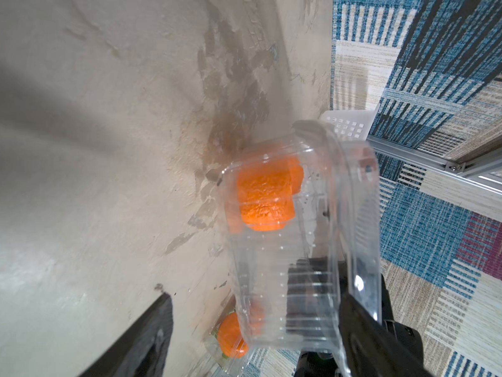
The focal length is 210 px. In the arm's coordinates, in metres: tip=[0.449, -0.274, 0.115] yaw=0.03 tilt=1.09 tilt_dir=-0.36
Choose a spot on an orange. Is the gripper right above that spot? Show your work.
Orange: at (232, 344)
Where the gripper would land: (125, 216)
Gap right in the image ≈ 0.006 m
Gap up in the image ≈ -0.332 m
Image right, in the arm's axes = (cos(yaw), sin(yaw)) = (cos(0.03), sin(0.03)) = (1.000, 0.030)
Image up, in the arm's axes = (-sin(yaw), cos(yaw)) = (-0.030, 1.000)
Move = gap right * image right + gap up * image up = 0.006 * (1.000, 0.030) + (-0.332) * (-0.030, 1.000) = (0.016, -0.332) m
New position = tip + move = (0.449, -0.274) + (0.016, -0.332) = (0.465, -0.606) m
Distance to move = sqrt(0.016^2 + (-0.332)^2) = 0.332 m
Lined up (within 0.02 m)? 0.332 >= 0.02, so no
